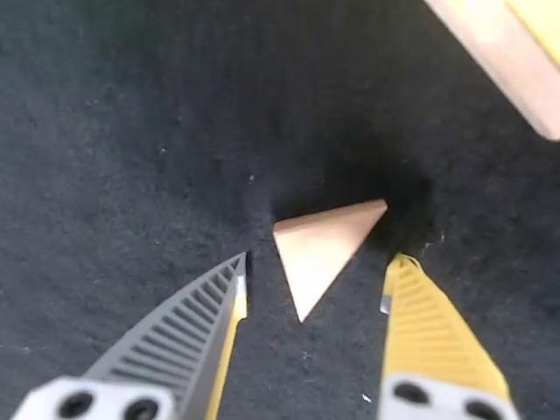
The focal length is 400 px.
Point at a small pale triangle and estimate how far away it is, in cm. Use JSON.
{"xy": [322, 245], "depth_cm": 12.1}
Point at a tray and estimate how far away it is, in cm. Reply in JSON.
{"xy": [503, 52], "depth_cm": 10.0}
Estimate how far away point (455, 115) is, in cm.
10.9
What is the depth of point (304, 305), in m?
0.13
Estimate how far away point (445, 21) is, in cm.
10.0
